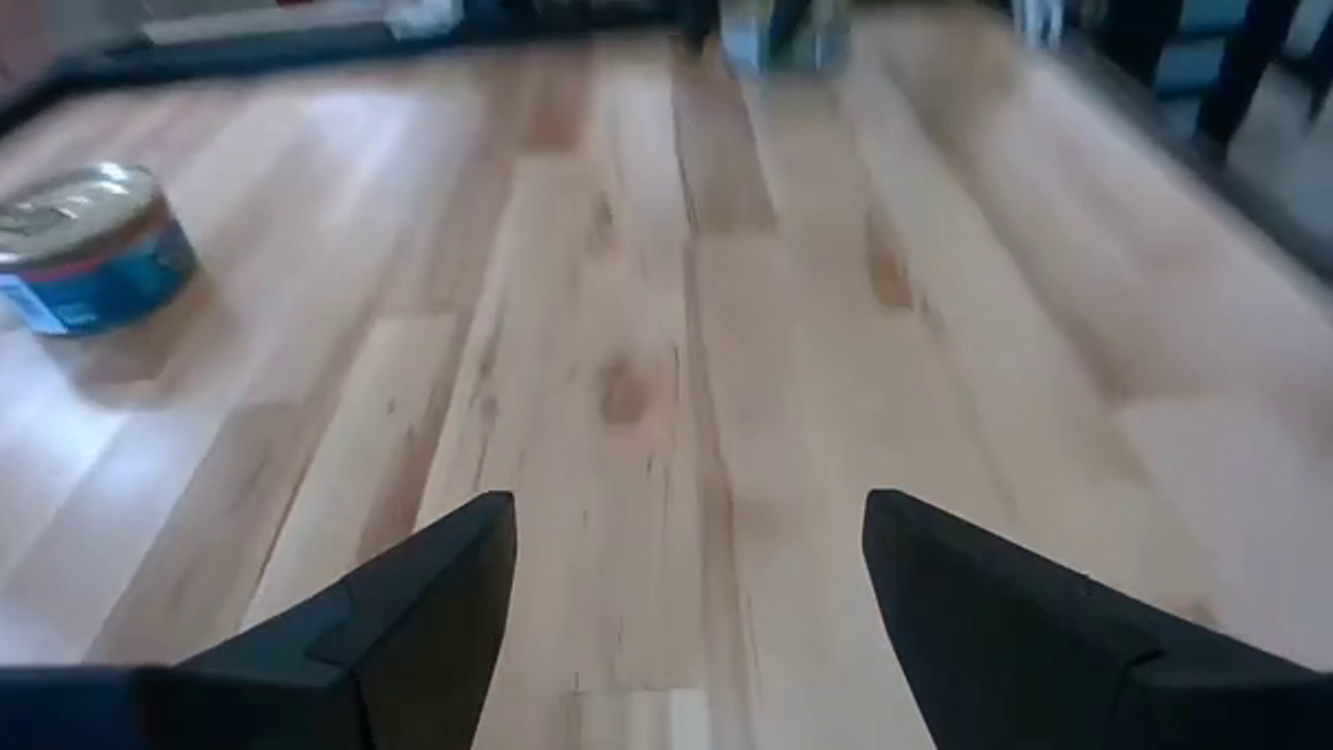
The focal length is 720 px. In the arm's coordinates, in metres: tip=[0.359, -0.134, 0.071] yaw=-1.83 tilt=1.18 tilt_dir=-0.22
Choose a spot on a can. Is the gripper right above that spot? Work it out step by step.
Can: at (80, 251)
Where the gripper would land: (717, 747)
Offset right in the picture ≈ -0.249 m
Offset up in the picture ≈ 0.196 m
Picture right, in the arm's axes = (cos(yaw), sin(yaw)) = (cos(-1.83), sin(-1.83)) = (-0.256, -0.967)
Picture up, in the arm's axes = (-sin(yaw), cos(yaw)) = (0.967, -0.256)
Move = offset right * picture right + offset up * picture up = -0.249 * (-0.256, -0.967) + 0.196 * (0.967, -0.256) = (0.253, 0.191) m
Target = tip + move = (0.359, -0.134) + (0.253, 0.191) = (0.612, 0.057) m
Length of the move = sqrt(0.253^2 + 0.191^2) = 0.317 m
Lined up (within 0.02 m)? 0.317 >= 0.02, so no
